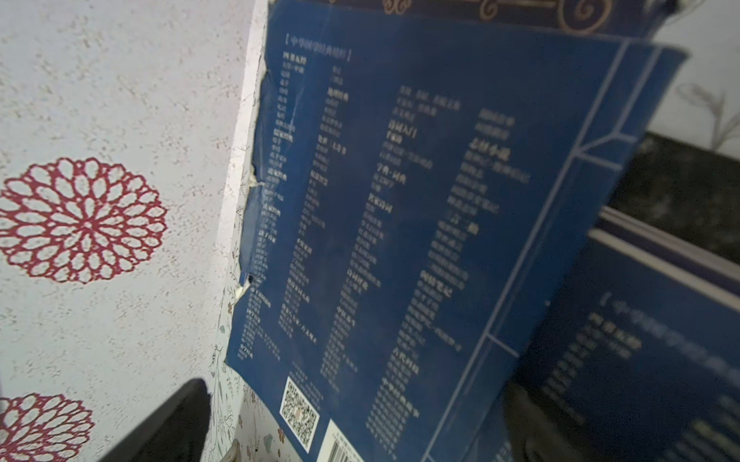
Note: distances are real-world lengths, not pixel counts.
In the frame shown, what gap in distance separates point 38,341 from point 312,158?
54.3 cm

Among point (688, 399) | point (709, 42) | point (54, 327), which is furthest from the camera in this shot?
point (54, 327)

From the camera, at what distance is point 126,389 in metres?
0.55

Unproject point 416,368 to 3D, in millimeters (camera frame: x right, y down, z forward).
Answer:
(16, 46, 118)

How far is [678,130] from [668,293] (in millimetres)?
64

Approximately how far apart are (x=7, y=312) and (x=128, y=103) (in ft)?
0.97

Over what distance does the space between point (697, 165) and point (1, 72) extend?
497 mm

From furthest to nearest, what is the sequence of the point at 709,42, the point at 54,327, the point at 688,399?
the point at 54,327 → the point at 709,42 → the point at 688,399

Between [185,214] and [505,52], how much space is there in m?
0.48

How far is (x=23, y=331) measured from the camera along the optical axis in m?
0.41

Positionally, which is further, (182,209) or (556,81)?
(182,209)

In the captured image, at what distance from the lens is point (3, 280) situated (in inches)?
14.40

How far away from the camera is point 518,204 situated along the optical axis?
91mm

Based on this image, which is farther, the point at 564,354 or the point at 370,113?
the point at 370,113

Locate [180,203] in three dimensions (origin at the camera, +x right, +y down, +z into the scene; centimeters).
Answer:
(-27.2, -3.8, 44.3)

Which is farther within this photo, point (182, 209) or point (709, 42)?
point (182, 209)

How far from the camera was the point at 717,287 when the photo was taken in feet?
0.24

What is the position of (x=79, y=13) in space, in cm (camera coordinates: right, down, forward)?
(-28.5, -20.0, 29.3)

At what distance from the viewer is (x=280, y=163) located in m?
0.15

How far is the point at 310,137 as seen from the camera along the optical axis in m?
0.14

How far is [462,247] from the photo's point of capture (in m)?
0.10

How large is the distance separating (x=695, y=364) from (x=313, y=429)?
0.455 feet

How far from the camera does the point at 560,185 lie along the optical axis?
8.5cm
